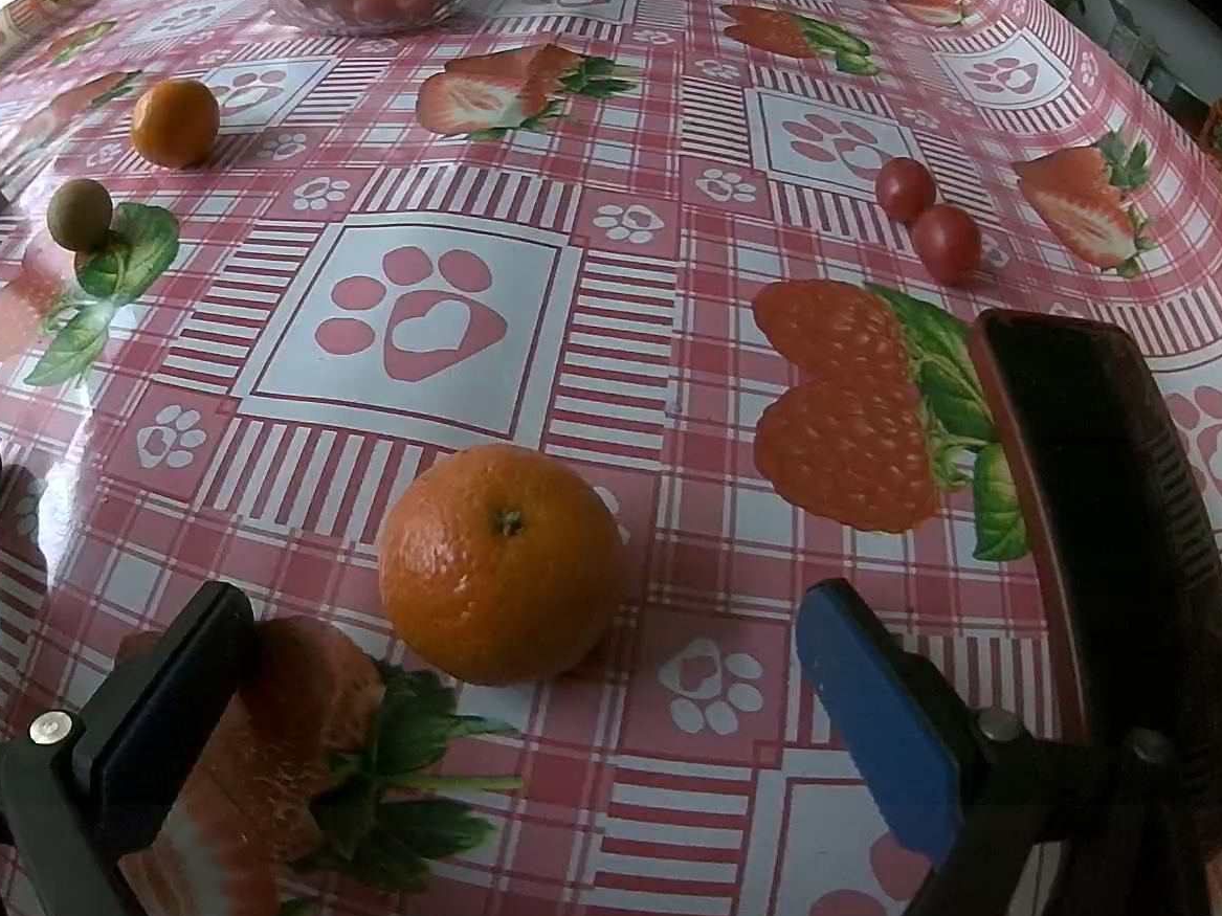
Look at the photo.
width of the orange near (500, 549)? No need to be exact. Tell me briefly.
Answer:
In reality, the orange near (500, 549) is 4 centimeters wide.
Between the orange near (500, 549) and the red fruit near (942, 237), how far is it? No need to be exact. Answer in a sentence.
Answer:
The distance separating the red fruit near (942, 237) and the orange near (500, 549) is roughly 16 centimeters.
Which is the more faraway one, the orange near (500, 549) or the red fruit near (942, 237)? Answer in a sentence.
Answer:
Out of the orange near (500, 549) and the red fruit near (942, 237), the one further from the camera is the red fruit.
